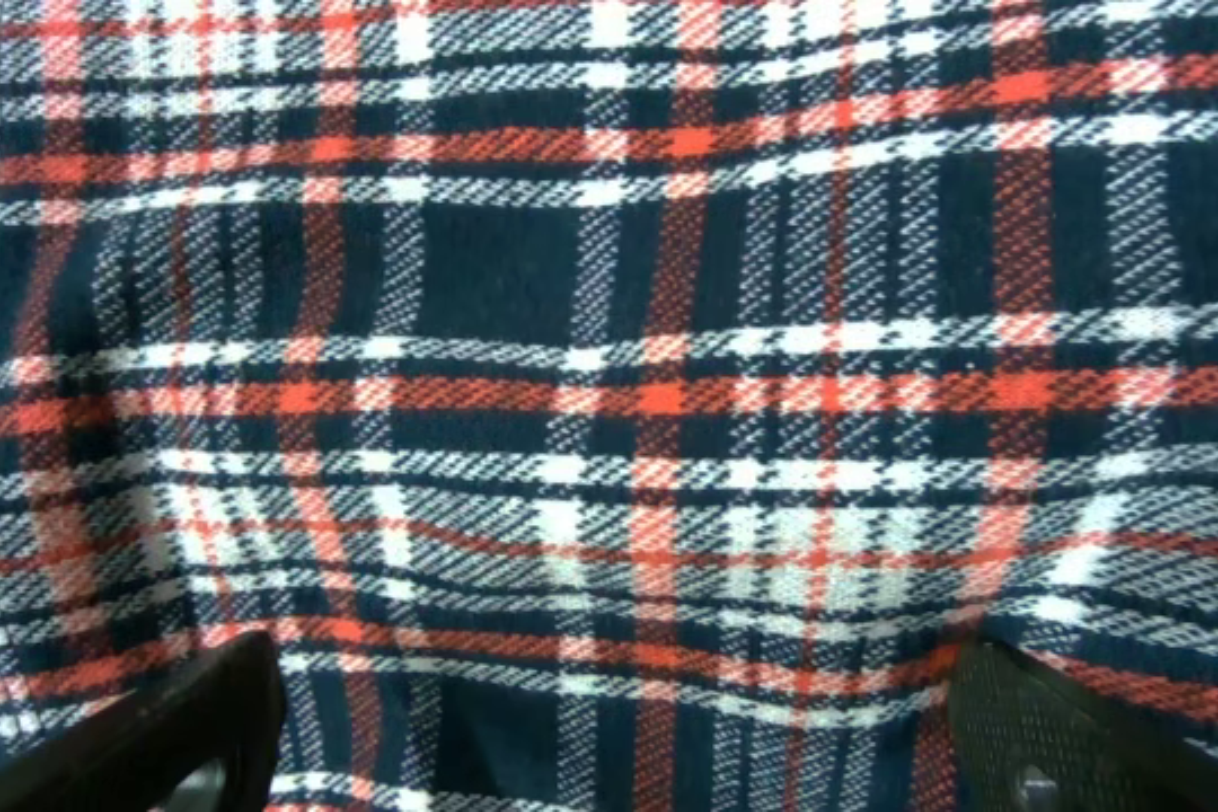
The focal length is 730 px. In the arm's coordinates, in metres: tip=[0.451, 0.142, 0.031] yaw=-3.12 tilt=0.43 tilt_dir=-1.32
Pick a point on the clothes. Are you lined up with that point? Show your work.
Clothes: pixel (641, 384)
Where the gripper would land: (632, 672)
Gap right in the picture ≈ 0.002 m
Gap up in the picture ≈ 0.037 m
Picture right, in the arm's axes = (cos(yaw), sin(yaw)) = (cos(-3.12), sin(-3.12)) = (-1.000, -0.022)
Picture up, in the arm's axes = (-sin(yaw), cos(yaw)) = (0.022, -1.000)
Move = gap right · picture right + gap up · picture up = 0.002 · (-1.000, -0.022) + 0.037 · (0.022, -1.000) = (-0.001, -0.037) m
Target = tip + move = (0.451, 0.142) + (-0.001, -0.037) = (0.450, 0.105) m
Distance to move = √((-0.001)² + (-0.037)²) = 0.037 m
Lined up (within 0.02 m)? 0.037 ≥ 0.02, so no
